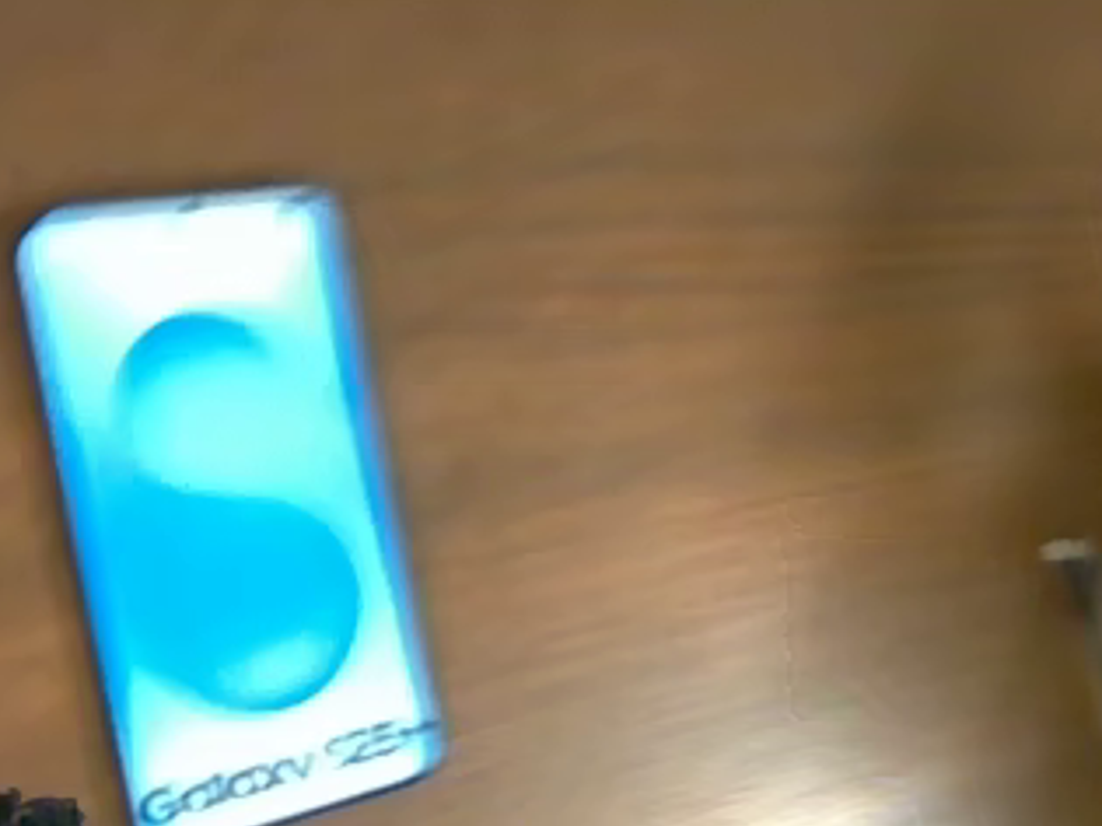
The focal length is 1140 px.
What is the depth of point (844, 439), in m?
0.38
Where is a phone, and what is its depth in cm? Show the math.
Pixel: (190, 299)
Edges: (167, 200), (294, 817)
Apparent size = √((294 - 167)² + (817 - 200)²) = 630 px
Physical size ≈ 16.2 cm
Distance from the camera = focal length × physical size / apparent size = 1140 × 16.2 / 630 = 29.3 cm
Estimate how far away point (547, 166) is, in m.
0.34
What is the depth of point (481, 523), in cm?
32.2
